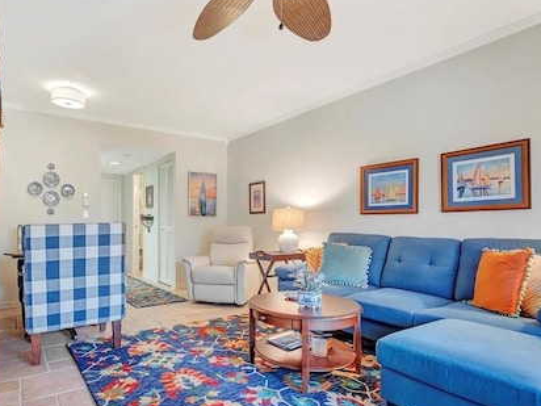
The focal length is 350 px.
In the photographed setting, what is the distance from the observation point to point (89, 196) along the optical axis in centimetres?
440

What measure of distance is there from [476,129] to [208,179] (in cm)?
365

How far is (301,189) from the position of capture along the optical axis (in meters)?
4.55

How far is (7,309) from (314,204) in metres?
3.85

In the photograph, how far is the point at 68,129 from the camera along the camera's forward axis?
4284 mm

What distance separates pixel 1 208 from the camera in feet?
12.2

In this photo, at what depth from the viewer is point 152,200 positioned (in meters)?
6.19

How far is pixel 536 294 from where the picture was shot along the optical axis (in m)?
2.36

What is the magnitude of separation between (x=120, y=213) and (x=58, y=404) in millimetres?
6393

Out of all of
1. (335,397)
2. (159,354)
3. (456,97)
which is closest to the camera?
(335,397)

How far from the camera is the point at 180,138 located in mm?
5360

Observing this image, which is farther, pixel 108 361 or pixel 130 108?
pixel 130 108

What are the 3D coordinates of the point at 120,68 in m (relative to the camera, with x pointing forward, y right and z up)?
(3.13, -1.41, 1.24)

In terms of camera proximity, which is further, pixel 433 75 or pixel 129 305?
pixel 129 305

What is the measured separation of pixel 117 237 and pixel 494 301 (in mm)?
2655

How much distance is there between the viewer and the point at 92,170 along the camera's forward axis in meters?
4.43

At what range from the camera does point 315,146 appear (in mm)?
4413

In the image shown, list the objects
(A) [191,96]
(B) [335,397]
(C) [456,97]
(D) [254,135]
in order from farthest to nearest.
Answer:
(D) [254,135] > (A) [191,96] > (C) [456,97] > (B) [335,397]

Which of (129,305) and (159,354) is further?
(129,305)

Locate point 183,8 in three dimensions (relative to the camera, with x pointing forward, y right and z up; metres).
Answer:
(2.33, -0.60, 1.29)

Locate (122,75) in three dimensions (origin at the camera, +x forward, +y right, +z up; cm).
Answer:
(326, -145, 123)

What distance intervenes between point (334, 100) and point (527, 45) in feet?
5.63

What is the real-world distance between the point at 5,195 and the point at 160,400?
3.40 m
